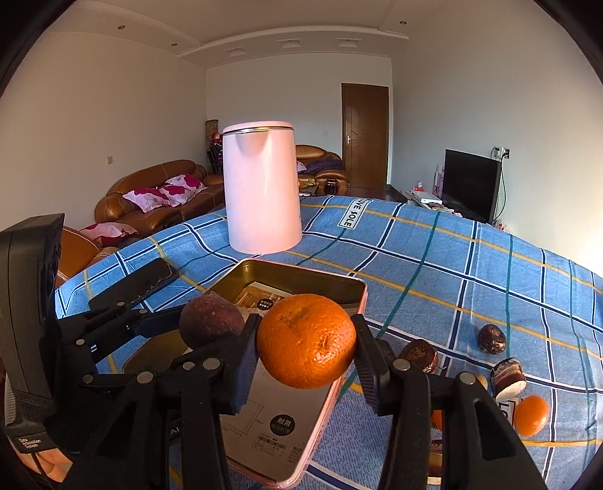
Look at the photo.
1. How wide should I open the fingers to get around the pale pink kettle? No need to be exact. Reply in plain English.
I'd put it at 123 mm.
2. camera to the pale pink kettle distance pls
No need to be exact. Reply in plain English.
Maybe 323 mm.
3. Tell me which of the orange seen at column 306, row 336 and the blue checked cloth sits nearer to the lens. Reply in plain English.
That's the orange.
